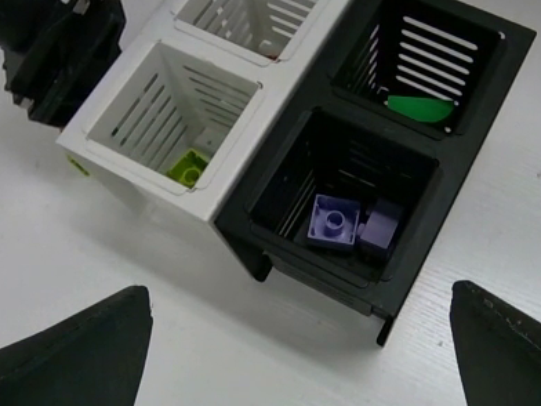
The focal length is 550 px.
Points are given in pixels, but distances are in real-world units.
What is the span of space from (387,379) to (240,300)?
0.12 meters

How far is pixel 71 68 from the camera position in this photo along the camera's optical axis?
0.35 metres

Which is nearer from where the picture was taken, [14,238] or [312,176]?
[312,176]

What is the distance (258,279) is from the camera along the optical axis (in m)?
0.41

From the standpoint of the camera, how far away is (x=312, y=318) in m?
0.39

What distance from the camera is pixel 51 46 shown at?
344 mm

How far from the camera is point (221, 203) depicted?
29.8 centimetres

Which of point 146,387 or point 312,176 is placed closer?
point 312,176

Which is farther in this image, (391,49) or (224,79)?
(391,49)

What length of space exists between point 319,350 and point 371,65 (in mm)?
202

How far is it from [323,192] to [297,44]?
115 millimetres

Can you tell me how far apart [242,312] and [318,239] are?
85mm

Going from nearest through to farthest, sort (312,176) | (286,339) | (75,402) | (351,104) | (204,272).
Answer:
1. (75,402)
2. (351,104)
3. (312,176)
4. (286,339)
5. (204,272)

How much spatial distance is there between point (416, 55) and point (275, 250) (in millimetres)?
182

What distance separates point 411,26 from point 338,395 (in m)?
0.25

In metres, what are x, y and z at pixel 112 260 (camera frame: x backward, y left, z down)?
(-0.434, 0.122, 0.045)

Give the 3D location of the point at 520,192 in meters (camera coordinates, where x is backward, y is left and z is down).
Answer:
(-0.405, -0.193, -0.008)

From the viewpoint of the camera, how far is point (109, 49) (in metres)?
0.35

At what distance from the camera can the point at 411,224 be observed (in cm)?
27.5

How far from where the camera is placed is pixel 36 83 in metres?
0.36

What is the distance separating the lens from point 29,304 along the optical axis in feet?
1.41

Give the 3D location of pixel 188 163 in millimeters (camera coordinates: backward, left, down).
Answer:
(-414, 60, -29)

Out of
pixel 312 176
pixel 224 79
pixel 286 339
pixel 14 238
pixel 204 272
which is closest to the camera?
pixel 224 79
